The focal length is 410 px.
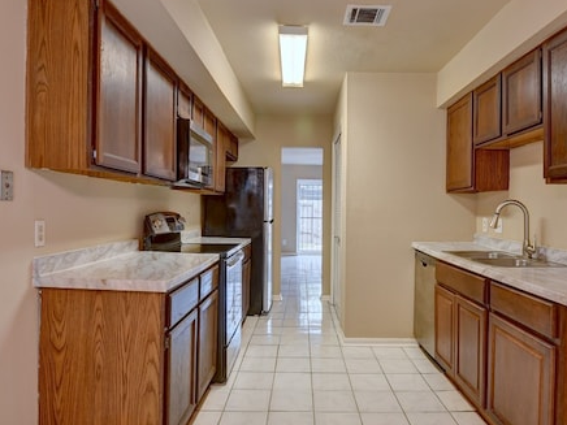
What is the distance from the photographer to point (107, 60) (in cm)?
187

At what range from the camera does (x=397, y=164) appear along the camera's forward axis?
3.59 meters

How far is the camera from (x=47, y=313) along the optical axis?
1.80 m

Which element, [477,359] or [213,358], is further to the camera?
[213,358]

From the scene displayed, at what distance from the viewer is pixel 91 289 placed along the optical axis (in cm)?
179

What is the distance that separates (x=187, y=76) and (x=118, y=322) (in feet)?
5.80

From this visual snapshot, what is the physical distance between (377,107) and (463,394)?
2.37m

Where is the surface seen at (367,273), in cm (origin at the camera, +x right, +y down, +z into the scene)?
(75, 54, 359)

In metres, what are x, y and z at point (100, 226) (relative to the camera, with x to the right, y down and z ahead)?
(-1.03, 0.08, 2.36)

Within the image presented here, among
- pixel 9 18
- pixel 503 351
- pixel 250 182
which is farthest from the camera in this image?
pixel 250 182

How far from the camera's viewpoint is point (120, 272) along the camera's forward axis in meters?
1.97

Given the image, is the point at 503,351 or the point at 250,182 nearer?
the point at 503,351

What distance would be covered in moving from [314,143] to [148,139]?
331 cm

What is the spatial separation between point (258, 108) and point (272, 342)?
9.35 feet

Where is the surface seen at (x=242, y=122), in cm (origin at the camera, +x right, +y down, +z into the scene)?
(-43, -95, 439)

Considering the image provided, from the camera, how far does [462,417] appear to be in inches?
91.6

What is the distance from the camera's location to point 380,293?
11.8 feet

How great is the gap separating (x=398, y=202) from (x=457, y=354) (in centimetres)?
142

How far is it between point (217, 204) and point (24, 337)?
298cm

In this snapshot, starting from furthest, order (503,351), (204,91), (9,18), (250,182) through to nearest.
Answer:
(250,182) > (204,91) > (503,351) > (9,18)

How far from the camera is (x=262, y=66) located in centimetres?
359

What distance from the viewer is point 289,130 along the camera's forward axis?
539cm

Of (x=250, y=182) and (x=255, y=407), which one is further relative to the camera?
(x=250, y=182)
